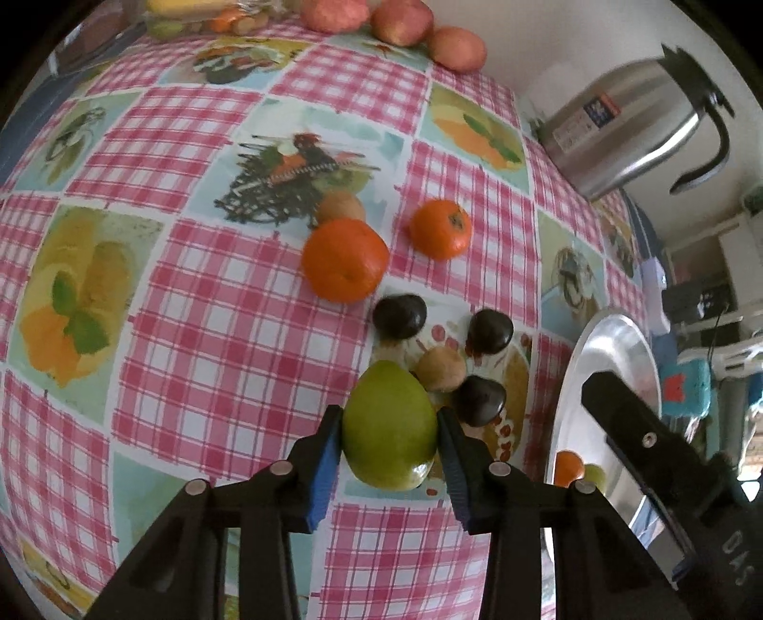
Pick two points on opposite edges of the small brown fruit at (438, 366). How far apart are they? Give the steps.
Actual size ≈ 2.4 cm
Endpoints: (425, 352), (458, 386)
Size in pixels = √((458 - 425)² + (386 - 352)²) = 47 px
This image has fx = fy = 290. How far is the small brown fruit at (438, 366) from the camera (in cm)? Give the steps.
Distance = focal length · actual size / size in pixels = 290 · 2.4 / 47 = 14.8 cm
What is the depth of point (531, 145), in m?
0.25
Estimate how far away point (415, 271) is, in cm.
16.6
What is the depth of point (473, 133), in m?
0.21
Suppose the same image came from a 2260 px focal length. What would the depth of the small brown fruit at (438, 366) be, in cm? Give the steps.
Distance = focal length · actual size / size in pixels = 2260 · 2.4 / 47 = 115.4 cm
